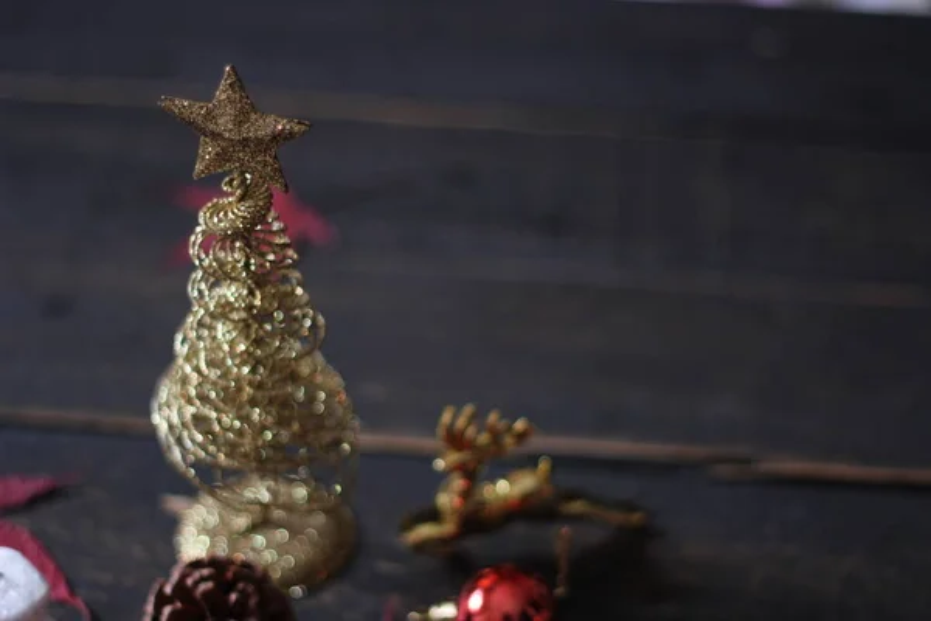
the golden reindeer ornament at column 500, row 494 depth from viewpoint	24.9 inches
the golden christmas tree ornament at column 255, row 370 / the golden reindeer ornament at column 500, row 494 distance	3.9 inches
depth of the spot at pixel column 650, row 42	33.5 inches
